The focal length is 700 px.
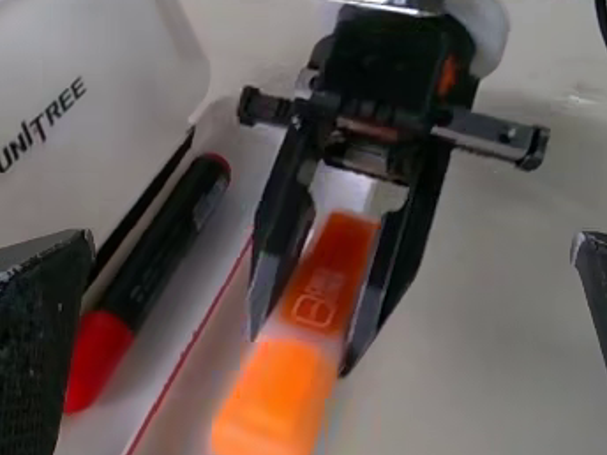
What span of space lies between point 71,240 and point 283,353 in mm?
117

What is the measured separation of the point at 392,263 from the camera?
214mm

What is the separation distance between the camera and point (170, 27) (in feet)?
1.004

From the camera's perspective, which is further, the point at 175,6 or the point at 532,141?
the point at 175,6

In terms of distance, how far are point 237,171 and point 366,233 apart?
96 mm

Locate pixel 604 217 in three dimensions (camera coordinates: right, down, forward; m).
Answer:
(0.153, -0.005, 0.359)

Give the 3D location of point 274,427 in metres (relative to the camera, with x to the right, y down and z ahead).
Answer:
(-0.008, 0.053, 0.184)

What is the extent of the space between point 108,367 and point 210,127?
0.141 meters

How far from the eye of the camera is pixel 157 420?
0.233 meters

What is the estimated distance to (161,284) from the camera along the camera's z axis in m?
0.258

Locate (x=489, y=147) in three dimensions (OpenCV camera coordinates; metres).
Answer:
(0.057, -0.025, 0.217)

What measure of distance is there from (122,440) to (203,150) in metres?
0.142

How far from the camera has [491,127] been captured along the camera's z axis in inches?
8.53

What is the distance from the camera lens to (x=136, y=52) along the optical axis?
11.32 inches

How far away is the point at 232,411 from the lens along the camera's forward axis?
0.188 metres

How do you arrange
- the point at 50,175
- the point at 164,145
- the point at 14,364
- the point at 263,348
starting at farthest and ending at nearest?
the point at 164,145
the point at 50,175
the point at 263,348
the point at 14,364

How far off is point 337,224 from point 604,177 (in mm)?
204

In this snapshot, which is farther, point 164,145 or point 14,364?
point 164,145

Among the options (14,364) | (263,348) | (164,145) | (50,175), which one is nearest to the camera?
(14,364)

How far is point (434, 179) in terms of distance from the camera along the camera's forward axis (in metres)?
0.231

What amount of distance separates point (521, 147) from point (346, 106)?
55 mm

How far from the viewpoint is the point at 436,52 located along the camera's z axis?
219 millimetres

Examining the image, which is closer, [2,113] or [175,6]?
[2,113]
